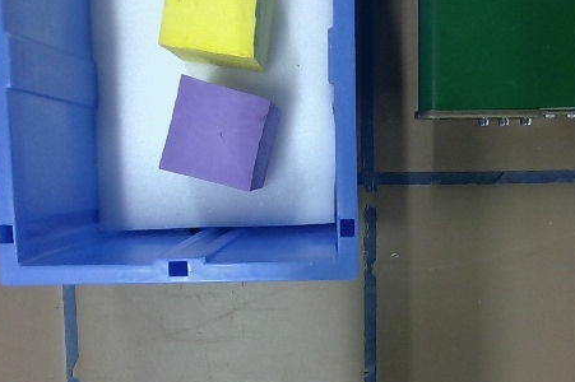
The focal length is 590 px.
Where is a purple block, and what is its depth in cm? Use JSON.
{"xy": [219, 135], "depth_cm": 37.0}
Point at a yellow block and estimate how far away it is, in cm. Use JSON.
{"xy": [214, 7], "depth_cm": 36.2}
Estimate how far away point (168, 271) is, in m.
0.33
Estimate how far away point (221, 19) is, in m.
0.36
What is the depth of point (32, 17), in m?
0.35
